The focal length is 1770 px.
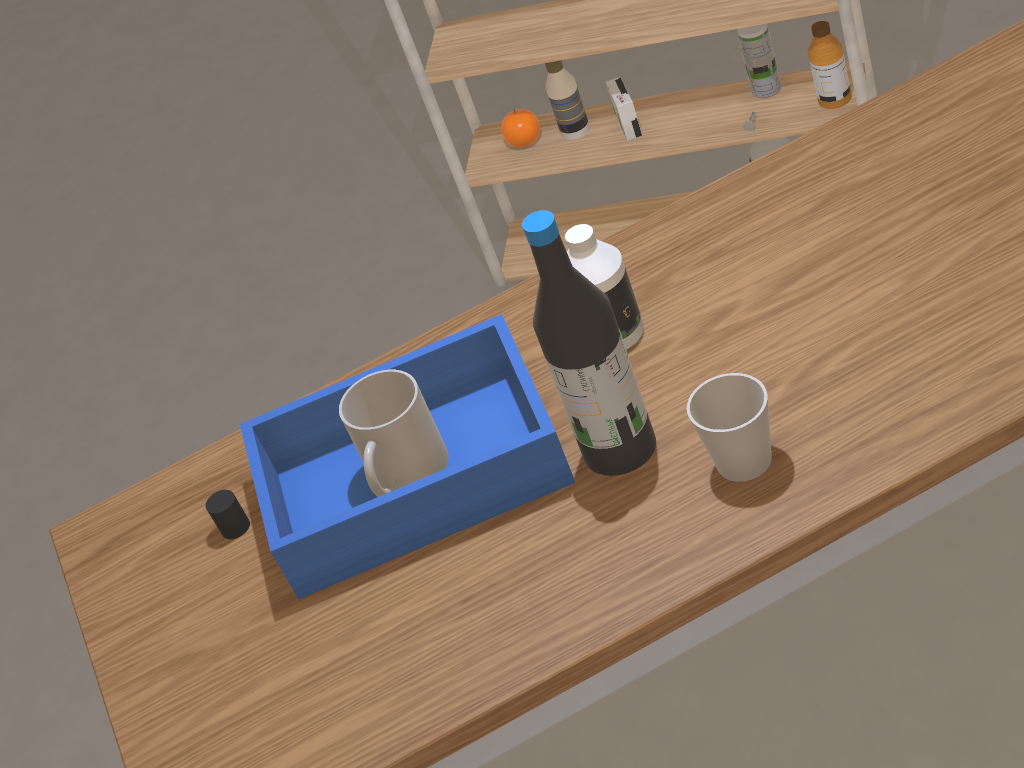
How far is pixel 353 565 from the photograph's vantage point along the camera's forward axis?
175.5cm

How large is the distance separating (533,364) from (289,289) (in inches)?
66.15

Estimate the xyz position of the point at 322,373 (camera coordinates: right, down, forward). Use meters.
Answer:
(-0.354, -0.020, 3.300)

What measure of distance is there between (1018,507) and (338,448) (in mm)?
1178

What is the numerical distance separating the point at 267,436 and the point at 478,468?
0.272 m

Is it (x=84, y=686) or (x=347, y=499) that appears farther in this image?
(x=84, y=686)

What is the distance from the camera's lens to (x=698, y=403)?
1.695 m

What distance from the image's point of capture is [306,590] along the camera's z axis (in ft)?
5.768

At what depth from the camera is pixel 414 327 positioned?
3.319 metres

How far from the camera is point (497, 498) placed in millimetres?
1752

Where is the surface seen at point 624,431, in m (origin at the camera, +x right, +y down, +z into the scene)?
(0.110, 0.046, 1.721)

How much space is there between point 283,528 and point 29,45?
3186 millimetres

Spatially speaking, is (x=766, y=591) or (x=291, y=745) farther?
(x=766, y=591)

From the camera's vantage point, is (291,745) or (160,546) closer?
(291,745)

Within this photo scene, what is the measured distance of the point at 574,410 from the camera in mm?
1707

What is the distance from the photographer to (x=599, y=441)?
172.6 cm

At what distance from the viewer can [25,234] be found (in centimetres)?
395.1
